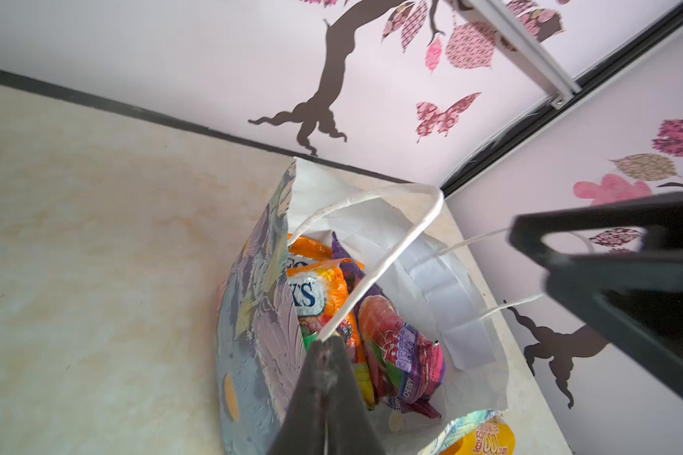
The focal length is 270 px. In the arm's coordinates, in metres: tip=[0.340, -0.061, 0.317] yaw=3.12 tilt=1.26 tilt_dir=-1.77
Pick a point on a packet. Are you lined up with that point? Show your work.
Packet: pixel (316, 282)
Where the gripper would land if it went straight down: (180, 434)
Error right in the image ≈ 0.052 m
Error up in the image ≈ 0.085 m
Image right, in the arm's axes = (cos(yaw), sin(yaw)) = (cos(3.12), sin(3.12)) = (-1.000, 0.022)
Image up, in the arm's axes = (-sin(yaw), cos(yaw)) = (-0.022, -1.000)
Move = error right × image right + error up × image up = 0.052 × (-1.000, 0.022) + 0.085 × (-0.022, -1.000) = (-0.054, -0.084) m
New position = tip + move = (0.340, -0.061) + (-0.054, -0.084) = (0.286, -0.145) m
Length of the move = √((-0.054)² + (-0.084)²) = 0.100 m
Lined up (within 0.02 m)? 0.100 ≥ 0.02, so no
